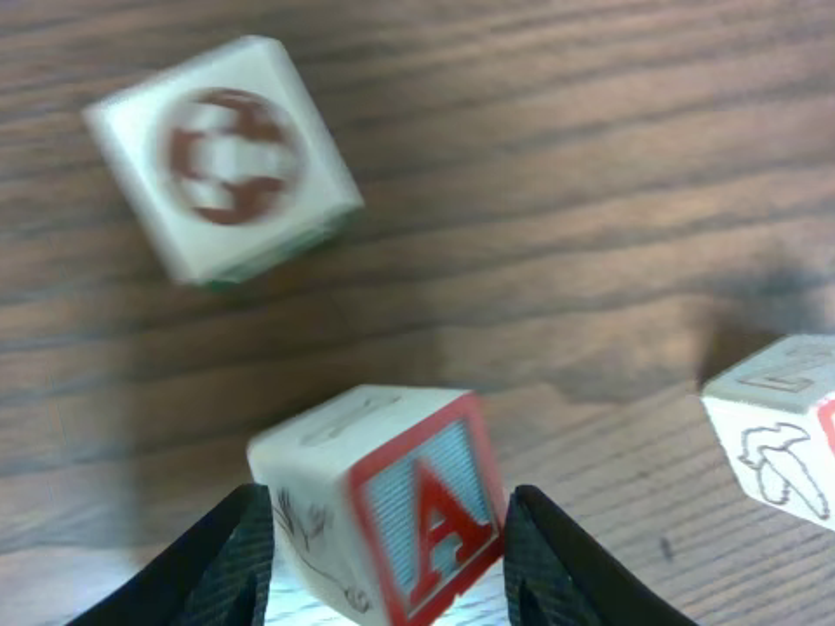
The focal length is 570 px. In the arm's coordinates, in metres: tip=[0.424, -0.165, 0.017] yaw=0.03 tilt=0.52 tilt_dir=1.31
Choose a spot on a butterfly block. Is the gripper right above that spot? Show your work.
Butterfly block: at (211, 136)
Spot straight below the gripper: (378, 513)
Gap right in the picture ≈ -0.028 m
Gap up in the picture ≈ 0.060 m
Picture right, in the arm's axes = (cos(yaw), sin(yaw)) = (cos(0.03), sin(0.03)) = (1.000, 0.030)
Picture up, in the arm's axes = (-sin(yaw), cos(yaw)) = (-0.030, 1.000)
Move = gap right × picture right + gap up × picture up = -0.028 × (1.000, 0.030) + 0.060 × (-0.030, 1.000) = (-0.030, 0.059) m
Goal = tip + move = (0.424, -0.165) + (-0.030, 0.059) = (0.394, -0.106) m
Length of the move = √((-0.030)² + 0.059²) = 0.066 m
Lined up (within 0.02 m)? 0.066 ≥ 0.02, so no
